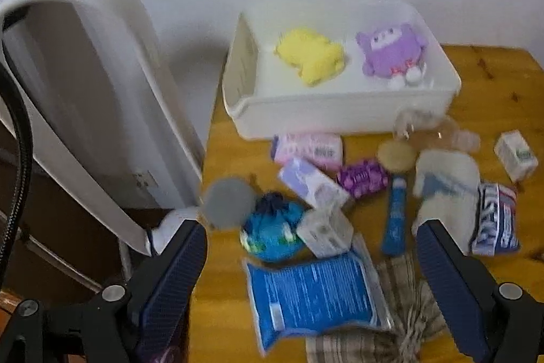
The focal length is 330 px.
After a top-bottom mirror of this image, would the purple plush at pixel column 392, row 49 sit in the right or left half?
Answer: Right.
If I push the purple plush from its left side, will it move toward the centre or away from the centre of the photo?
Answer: Away from the centre.
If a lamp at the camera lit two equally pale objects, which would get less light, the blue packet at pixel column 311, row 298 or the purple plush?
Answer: The purple plush.
